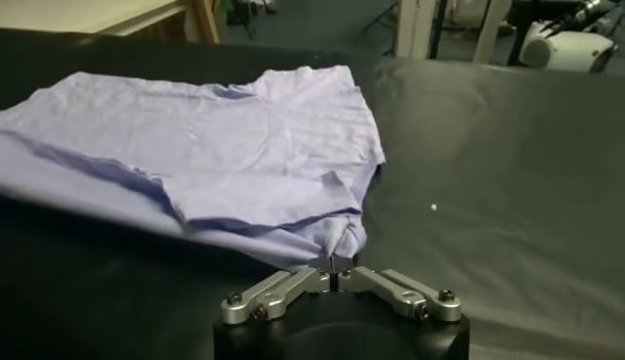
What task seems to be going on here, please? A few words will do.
Handling or folding a garment
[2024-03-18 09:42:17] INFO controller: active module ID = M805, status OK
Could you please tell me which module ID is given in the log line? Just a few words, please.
Module ID M805
Please tell me the depth of the shirt at column 225, row 147 as seen from the camera. In cm, please. Tell me briefly.
About 37.5 centimeters from the camera.
For the surface at column 454, row 237 and the surface at column 82, row 113, which is farther from the camera? Answer in a sentence.
My answer is the surface at column 82, row 113.
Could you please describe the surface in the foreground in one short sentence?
It is a dark, smooth-looking covered table.
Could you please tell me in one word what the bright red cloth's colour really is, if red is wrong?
Lavender
